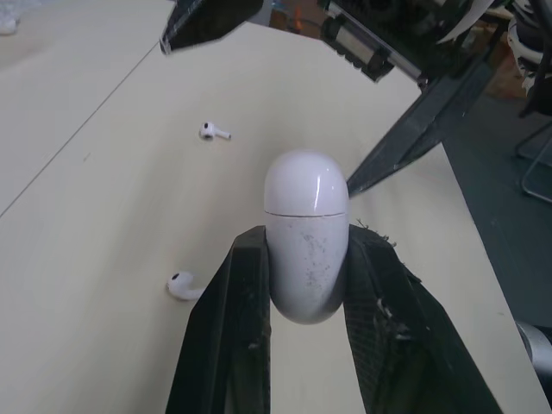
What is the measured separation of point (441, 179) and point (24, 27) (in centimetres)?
54.0

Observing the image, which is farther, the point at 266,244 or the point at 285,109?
the point at 285,109

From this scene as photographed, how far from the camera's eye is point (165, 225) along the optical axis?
0.256 meters

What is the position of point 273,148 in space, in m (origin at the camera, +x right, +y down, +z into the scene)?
(-0.004, -0.060, 0.350)

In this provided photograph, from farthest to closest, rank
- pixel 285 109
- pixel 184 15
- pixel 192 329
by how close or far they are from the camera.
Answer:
pixel 285 109
pixel 184 15
pixel 192 329

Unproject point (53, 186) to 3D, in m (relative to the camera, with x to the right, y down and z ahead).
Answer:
(-0.175, -0.016, 0.261)

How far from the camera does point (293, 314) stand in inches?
3.14

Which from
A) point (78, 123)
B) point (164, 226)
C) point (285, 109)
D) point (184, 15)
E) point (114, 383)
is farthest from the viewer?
point (285, 109)

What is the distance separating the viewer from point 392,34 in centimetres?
13.2

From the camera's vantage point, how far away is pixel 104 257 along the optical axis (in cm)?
22.9

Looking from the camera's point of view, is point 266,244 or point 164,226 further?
point 164,226

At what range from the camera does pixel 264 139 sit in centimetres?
35.7

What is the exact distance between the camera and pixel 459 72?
5.06 inches

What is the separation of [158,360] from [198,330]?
0.154 meters

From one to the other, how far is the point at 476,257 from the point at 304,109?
251mm

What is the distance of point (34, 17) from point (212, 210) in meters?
0.403

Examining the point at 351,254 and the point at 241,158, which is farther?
the point at 241,158

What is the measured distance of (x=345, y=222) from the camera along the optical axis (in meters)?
0.082

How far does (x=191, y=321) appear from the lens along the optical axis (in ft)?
0.215

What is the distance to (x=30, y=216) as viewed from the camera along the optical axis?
0.785ft

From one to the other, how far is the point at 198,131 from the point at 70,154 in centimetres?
11.7

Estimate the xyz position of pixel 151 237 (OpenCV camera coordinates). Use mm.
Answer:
(-92, 22, 247)

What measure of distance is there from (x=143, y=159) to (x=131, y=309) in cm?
14.4
